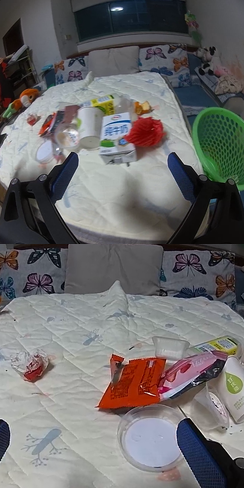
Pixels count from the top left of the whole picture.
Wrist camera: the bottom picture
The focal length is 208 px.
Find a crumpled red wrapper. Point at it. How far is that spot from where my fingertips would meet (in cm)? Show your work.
Where the fingertips would meet: pixel (91, 416), depth ≈ 13.1 cm
Crumpled red wrapper: pixel (29, 362), depth ≈ 31.9 cm
Ahead = object depth - fingertip depth = 31.9 - 13.1 = 18.8 cm
Right of the fingertips ≈ -9.8 cm
Down from the fingertips ≈ -3.4 cm
Distance = √(ahead² + right² + down²) = √(18.8² + (-9.8)² + (-3.4)²) = 21.5 cm
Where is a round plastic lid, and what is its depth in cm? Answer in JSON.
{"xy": [147, 442], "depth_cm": 23.8}
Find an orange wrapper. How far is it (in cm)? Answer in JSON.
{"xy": [134, 382], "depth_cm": 27.8}
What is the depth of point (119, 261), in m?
1.124
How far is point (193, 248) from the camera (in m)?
1.140
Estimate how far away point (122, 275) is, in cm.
113.9
